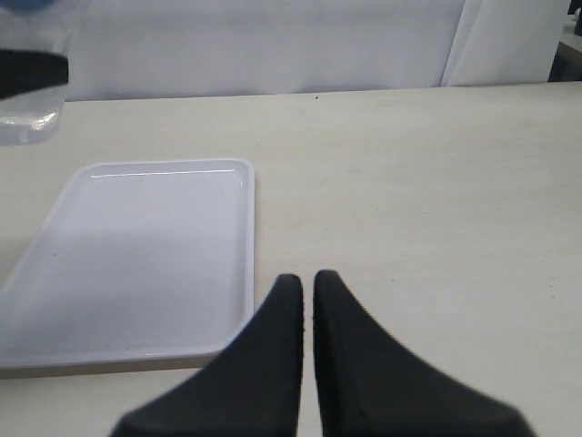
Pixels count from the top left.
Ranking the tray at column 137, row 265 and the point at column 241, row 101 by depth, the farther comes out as the point at column 241, row 101.
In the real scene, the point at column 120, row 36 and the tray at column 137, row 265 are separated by 39.6 cm, point to point.
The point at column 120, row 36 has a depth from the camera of 63.9 cm.
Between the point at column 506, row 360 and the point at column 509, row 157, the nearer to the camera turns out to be the point at column 506, row 360.
